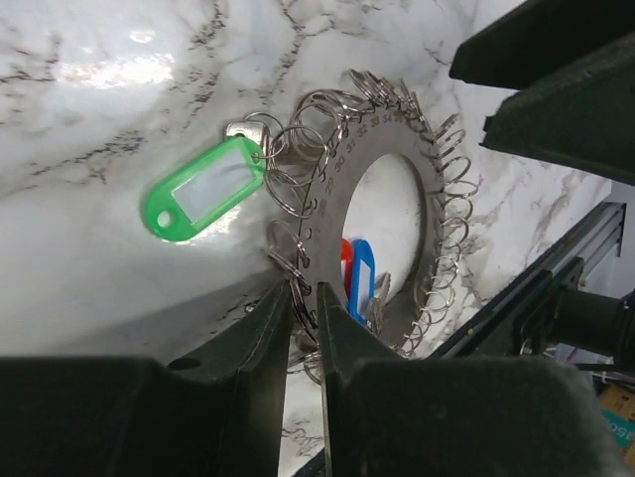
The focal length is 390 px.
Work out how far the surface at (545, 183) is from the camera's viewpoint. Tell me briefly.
Close to 37.9cm.
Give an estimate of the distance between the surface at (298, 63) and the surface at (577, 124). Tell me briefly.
About 10.4cm.
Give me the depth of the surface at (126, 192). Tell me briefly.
About 12.2cm.
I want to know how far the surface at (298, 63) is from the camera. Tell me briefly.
15.8cm or so.
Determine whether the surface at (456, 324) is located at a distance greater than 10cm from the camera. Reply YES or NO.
YES.
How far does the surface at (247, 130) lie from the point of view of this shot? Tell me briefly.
Roughly 14.8cm from the viewpoint.
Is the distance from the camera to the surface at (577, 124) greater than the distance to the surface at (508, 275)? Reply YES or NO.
NO.
